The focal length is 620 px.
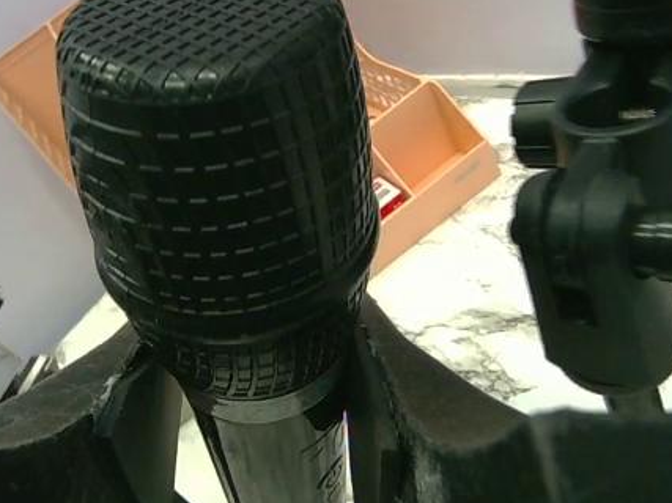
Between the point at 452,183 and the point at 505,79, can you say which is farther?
the point at 505,79

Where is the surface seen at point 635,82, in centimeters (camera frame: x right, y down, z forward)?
(5.9, -3.3, 12.3)

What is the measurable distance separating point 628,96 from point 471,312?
0.351 m

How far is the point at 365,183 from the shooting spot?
89 mm

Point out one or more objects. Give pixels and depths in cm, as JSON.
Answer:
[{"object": "held microphone", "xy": [221, 140], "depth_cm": 7.0}]

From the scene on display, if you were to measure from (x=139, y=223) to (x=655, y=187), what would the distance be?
8.6cm

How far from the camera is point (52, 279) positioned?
0.750 meters

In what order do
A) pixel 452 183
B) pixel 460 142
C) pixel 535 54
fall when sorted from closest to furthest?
pixel 452 183
pixel 460 142
pixel 535 54

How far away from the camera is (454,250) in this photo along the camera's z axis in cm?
51.0

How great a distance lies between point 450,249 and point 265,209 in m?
0.446

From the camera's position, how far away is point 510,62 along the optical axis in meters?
0.649

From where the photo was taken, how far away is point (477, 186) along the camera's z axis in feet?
1.778

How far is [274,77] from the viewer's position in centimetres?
6.9

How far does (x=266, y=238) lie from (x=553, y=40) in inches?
23.51

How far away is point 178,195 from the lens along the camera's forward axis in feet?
0.244

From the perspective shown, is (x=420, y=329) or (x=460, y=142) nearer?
(x=420, y=329)

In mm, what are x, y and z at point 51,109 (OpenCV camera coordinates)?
(-313, -157, 651)

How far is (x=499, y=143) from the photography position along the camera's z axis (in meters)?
0.571
